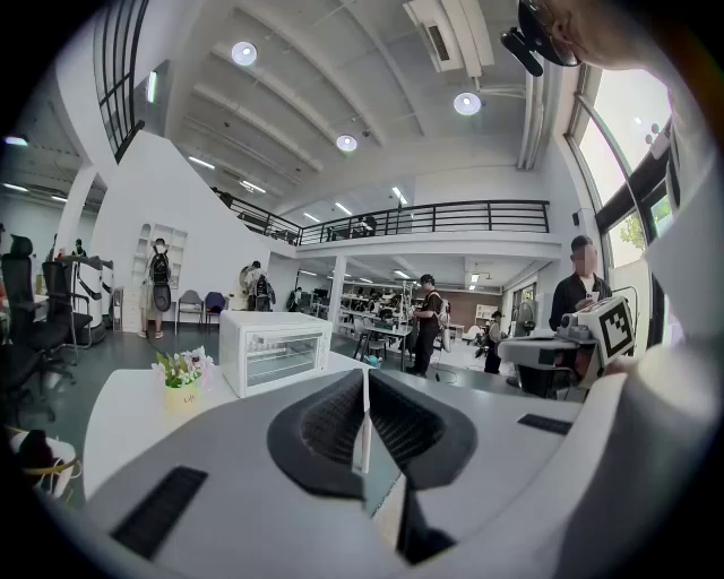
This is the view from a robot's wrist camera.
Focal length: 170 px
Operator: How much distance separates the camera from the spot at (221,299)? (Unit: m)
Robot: 2.972 metres.
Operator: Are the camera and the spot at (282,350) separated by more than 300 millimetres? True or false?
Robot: true
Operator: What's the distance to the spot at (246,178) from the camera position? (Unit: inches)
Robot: The depth is 220.2 inches.
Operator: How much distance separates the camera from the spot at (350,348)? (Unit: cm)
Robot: Estimated at 378.4 centimetres.
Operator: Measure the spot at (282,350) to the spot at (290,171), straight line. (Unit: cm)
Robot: approx 758.5 centimetres
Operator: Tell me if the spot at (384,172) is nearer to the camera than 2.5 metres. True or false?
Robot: false
